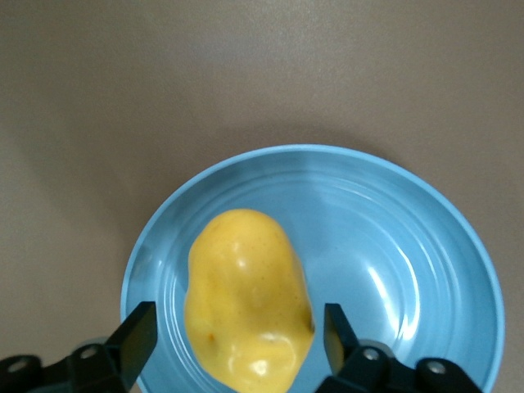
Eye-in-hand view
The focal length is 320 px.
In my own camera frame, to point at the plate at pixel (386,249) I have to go up.
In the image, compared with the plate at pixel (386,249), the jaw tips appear lower.
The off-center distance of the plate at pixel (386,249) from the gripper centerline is 0.077 m to the right.
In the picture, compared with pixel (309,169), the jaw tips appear lower.
